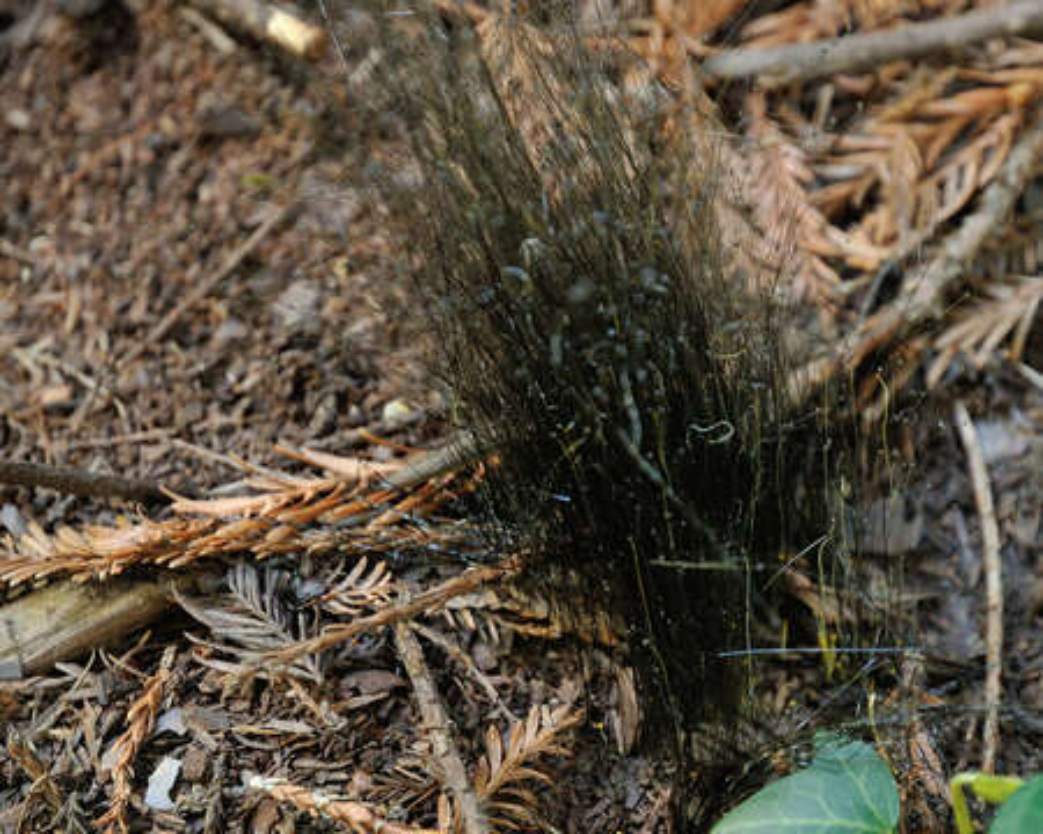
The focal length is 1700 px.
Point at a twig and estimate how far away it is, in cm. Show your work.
Pixel: (990, 587)
Edge pixels: (958, 401), (990, 772)
Size in the image = sqrt((990 - 958)^2 + (772 - 401)^2) = 372 px
Actual size: about 6.7 cm
Depth = focal length * actual size / size in the image = 1700 * 6.7 / 372 = 30.6 cm
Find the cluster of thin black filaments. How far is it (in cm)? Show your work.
Pixel: (606, 348)
Edge pixels: (473, 35), (738, 696)
Size in the image = sqrt((738 - 473)^2 + (696 - 35)^2) = 712 px
Actual size: about 11.6 cm
Depth = focal length * actual size / size in the image = 1700 * 11.6 / 712 = 27.7 cm
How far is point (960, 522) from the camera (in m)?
0.33
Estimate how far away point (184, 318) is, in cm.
36.1
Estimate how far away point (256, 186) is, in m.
0.38
